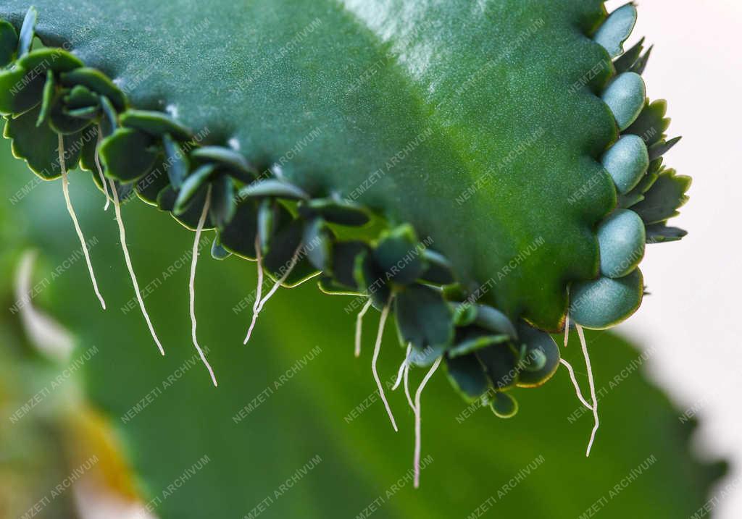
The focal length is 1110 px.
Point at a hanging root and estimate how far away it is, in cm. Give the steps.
Pixel: (193, 279)
Endpoints: (209, 185), (214, 384)
Span in pixels = √((214 - 209)² + (384 - 185)²) = 199 px
Physical span ≈ 1.9 cm
Depth = focal length · physical span / span in pixels = 1110 · 1.9 / 199 = 10.6 cm
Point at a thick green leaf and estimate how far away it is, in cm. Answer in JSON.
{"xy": [424, 318], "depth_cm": 9.5}
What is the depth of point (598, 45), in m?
0.112
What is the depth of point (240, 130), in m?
0.100
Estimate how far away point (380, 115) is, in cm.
10.7
